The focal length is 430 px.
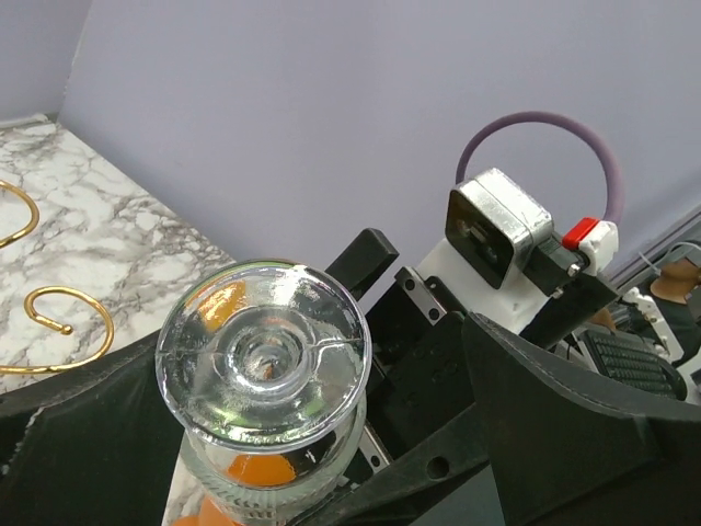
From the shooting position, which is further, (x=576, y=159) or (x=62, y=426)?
(x=576, y=159)

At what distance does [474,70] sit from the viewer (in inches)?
26.40

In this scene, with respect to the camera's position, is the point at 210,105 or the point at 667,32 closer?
the point at 667,32

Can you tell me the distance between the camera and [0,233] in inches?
24.07

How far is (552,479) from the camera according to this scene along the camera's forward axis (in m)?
0.085

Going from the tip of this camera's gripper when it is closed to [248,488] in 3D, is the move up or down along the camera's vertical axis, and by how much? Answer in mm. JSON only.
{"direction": "down", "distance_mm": 47}

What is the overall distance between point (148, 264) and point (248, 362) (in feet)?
2.338

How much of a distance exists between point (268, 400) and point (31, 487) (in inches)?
1.84

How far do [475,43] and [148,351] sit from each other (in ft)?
2.289

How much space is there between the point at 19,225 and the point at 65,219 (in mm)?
67

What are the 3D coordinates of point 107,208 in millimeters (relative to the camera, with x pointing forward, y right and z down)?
(771, -446, -108)

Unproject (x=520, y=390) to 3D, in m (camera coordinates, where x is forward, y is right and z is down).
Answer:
(0.099, 0.039, 0.028)

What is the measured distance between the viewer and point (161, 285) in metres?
0.726

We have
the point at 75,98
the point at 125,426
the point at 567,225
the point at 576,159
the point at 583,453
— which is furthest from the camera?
the point at 75,98

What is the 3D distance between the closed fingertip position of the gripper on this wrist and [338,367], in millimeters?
41

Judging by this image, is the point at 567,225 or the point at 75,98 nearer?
the point at 567,225

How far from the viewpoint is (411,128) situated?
73.4 cm

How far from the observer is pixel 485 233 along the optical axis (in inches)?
7.17

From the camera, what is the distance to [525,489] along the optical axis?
9.8cm

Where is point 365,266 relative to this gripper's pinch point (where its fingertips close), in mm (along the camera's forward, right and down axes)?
(61, 12, -20)

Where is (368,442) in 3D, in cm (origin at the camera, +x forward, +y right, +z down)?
(21.9, 0.7, 8.9)

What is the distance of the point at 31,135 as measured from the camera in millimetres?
779

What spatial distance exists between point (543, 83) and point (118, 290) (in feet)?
2.412

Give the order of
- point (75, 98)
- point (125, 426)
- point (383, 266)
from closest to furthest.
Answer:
point (125, 426) → point (383, 266) → point (75, 98)

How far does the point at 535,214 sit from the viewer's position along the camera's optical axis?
174mm

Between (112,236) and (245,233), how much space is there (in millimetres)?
257

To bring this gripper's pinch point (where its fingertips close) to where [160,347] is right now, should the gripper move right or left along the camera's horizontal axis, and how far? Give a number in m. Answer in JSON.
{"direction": "left", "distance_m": 0.043}
